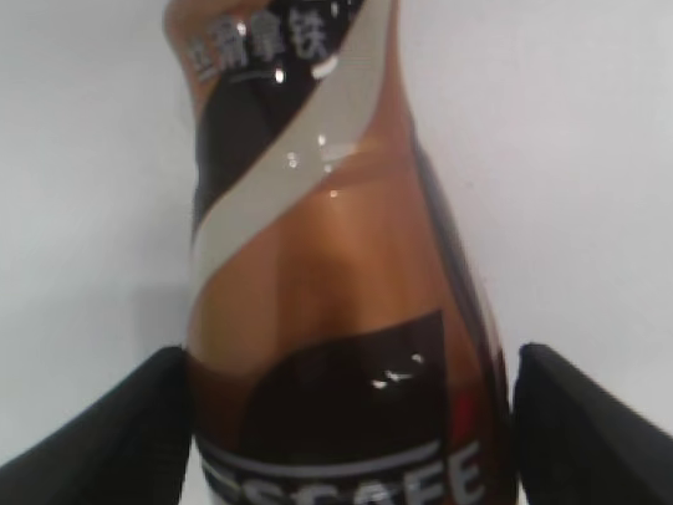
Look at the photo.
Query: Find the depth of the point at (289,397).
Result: 8.8 centimeters.
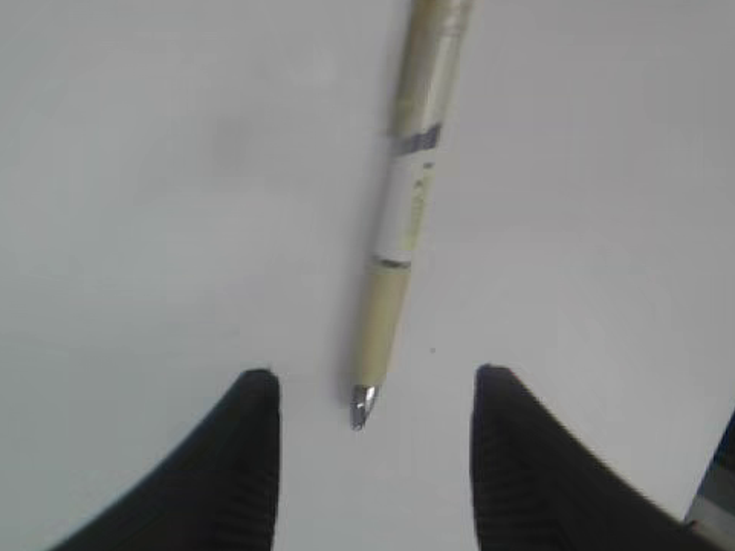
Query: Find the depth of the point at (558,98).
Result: 21.8 centimeters.
